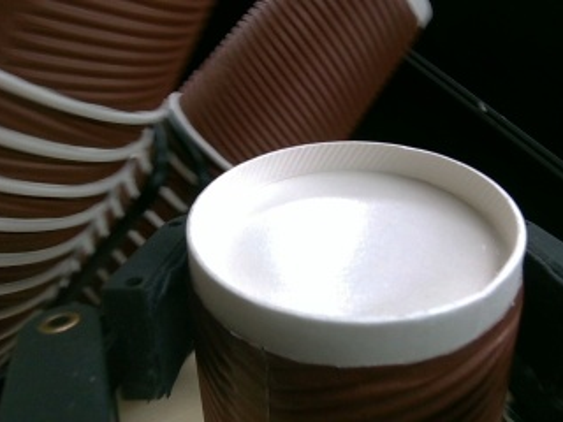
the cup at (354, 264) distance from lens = 7.5 centimetres
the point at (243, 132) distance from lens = 16.9 centimetres
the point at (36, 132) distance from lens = 10.1 centimetres
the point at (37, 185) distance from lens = 11.0 centimetres
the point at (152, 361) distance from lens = 7.2 centimetres
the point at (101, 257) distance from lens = 15.4 centimetres
